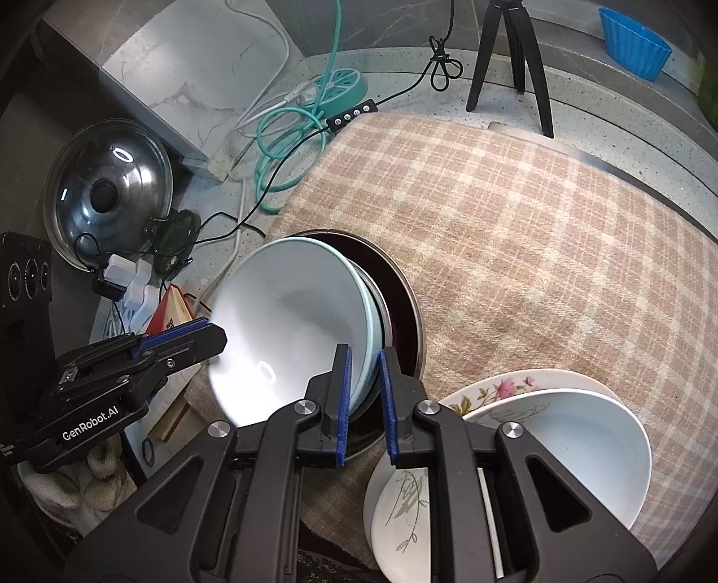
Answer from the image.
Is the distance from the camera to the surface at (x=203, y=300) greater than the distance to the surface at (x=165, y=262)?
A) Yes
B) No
B
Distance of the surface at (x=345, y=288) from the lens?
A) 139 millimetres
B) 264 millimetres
A
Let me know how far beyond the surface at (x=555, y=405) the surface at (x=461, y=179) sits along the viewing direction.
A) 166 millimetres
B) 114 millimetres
B
